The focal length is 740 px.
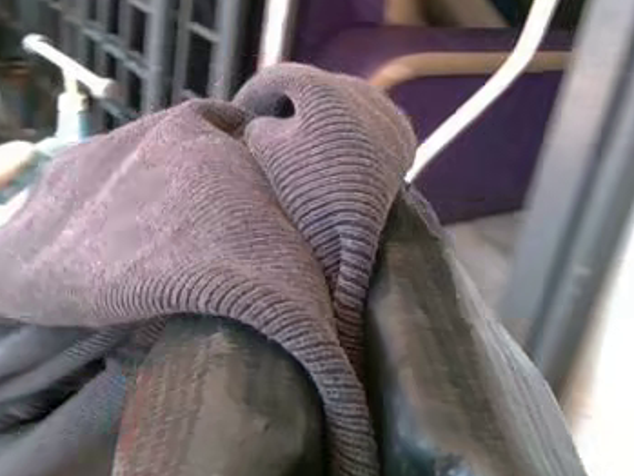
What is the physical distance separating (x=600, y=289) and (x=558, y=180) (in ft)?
0.419

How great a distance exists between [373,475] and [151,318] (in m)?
0.026

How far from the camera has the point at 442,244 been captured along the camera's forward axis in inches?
3.13

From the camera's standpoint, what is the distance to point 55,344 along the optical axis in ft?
0.371

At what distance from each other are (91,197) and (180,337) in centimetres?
2.9

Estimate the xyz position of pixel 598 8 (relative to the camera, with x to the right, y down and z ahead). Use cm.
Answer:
(25.3, -20.9, 67.0)

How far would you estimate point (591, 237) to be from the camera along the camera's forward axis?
0.769 metres

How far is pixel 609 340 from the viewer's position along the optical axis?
2.709 feet

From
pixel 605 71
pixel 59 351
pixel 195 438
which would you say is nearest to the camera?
pixel 195 438

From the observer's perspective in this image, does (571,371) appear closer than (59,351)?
No

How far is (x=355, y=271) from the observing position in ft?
0.240

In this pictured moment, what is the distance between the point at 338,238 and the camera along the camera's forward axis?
0.074 metres

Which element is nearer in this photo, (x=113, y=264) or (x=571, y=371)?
(x=113, y=264)

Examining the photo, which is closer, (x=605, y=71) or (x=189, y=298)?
(x=189, y=298)

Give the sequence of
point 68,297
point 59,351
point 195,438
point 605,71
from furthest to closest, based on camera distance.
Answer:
1. point 605,71
2. point 59,351
3. point 68,297
4. point 195,438

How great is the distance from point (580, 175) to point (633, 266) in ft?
0.397

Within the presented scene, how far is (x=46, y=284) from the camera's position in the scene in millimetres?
86

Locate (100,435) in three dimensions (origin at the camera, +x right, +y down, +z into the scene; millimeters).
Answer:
(-31, 28, 107)

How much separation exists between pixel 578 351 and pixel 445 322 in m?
0.813

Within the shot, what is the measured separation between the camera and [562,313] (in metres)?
0.811

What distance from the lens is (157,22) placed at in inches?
52.80

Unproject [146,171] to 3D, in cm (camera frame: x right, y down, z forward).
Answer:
(-2.0, -0.8, 8.3)
